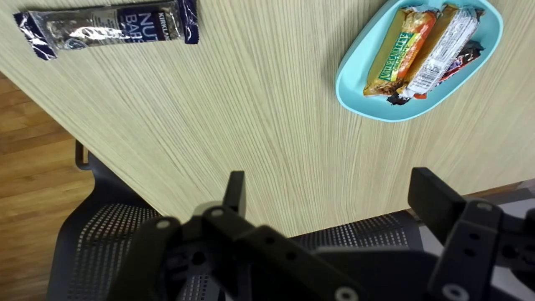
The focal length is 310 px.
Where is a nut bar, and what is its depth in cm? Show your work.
Position in the image: (109, 24)
Edges: (24, 36), (198, 23)
Size in pixels = sqrt((198 - 24)**2 + (36 - 23)**2) = 174 px
Actual size ~ 16.4 cm
Depth = focal length * actual size / size in pixels = 310 * 16.4 / 174 = 29.2 cm
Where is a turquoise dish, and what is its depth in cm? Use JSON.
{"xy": [355, 88], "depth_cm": 43.2}
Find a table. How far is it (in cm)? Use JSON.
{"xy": [267, 105], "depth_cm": 43.5}
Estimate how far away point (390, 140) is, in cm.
55.4
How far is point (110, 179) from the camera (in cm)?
89.1
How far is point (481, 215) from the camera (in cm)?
10.8
